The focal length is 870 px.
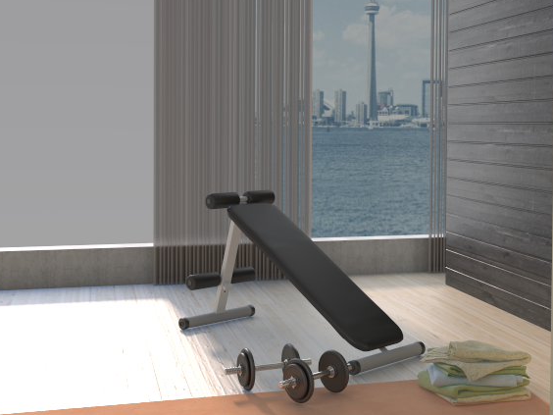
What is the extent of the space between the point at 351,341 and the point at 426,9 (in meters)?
32.3

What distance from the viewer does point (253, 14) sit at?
6120mm

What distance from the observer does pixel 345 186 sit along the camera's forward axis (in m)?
36.3

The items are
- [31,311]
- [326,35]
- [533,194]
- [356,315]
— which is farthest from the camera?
[326,35]

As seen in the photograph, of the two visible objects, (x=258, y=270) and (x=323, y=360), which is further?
(x=258, y=270)

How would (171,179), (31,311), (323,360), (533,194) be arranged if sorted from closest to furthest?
(323,360), (533,194), (31,311), (171,179)

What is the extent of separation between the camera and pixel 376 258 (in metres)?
6.55

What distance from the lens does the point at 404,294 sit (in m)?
5.74

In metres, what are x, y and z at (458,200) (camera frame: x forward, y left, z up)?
(5.84, -1.24, 0.04)

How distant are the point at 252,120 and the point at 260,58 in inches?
17.4

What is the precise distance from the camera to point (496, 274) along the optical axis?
5.29m

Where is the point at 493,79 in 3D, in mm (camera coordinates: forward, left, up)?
(5254, -1342, 788)

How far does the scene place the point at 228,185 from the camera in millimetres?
6235

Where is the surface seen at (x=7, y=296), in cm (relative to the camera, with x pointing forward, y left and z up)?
(582, 171, -56)

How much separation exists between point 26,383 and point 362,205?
107 feet

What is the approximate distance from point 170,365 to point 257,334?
27.6 inches

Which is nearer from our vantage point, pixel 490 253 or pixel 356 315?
pixel 356 315

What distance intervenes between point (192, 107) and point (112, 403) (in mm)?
2925

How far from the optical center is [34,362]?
422 centimetres

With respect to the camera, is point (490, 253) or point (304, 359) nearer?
point (304, 359)

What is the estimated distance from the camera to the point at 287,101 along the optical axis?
626 centimetres

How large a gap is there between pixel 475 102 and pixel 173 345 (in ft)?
8.17

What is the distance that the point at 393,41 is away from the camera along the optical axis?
115ft
